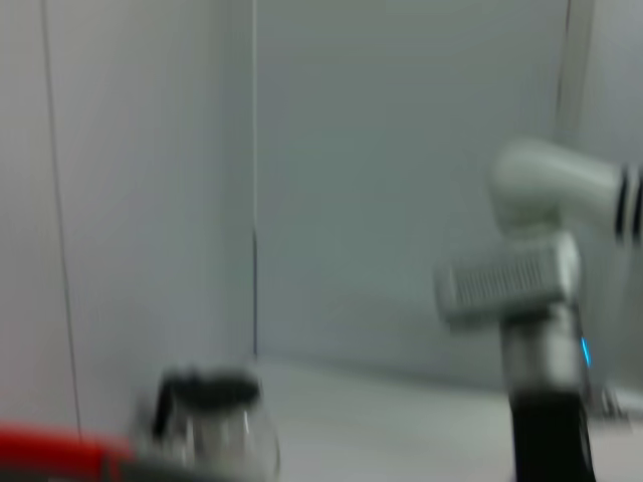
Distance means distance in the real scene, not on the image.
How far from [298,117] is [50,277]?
43.1 cm

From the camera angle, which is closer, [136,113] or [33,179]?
[33,179]

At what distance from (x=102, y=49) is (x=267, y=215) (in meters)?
0.38

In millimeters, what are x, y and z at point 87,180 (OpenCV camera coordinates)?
(-197, -57, 536)

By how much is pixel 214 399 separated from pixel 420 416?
322mm

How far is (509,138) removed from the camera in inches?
30.64

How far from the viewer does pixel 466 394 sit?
876 mm

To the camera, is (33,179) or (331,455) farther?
(331,455)

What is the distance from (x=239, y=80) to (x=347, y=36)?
0.15m

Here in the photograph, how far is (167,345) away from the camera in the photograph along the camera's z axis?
69.2cm

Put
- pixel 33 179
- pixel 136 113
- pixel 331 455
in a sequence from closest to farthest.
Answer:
pixel 33 179
pixel 136 113
pixel 331 455

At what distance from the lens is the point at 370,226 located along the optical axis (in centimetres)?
84.9

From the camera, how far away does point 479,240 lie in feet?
2.69

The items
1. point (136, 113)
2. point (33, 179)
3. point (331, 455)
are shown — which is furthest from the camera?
point (331, 455)

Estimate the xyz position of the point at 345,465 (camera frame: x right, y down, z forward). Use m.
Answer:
(0.035, 0.253, 0.705)

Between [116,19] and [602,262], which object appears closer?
[116,19]

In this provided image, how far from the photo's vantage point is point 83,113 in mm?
526

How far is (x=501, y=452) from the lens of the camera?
0.74m

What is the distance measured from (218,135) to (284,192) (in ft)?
0.48

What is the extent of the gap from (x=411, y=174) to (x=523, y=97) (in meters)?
0.17

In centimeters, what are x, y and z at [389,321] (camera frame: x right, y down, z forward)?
(10.8, 11.1, 88.2)

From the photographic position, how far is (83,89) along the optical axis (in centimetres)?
52.4

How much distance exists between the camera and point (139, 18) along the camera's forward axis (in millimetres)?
583
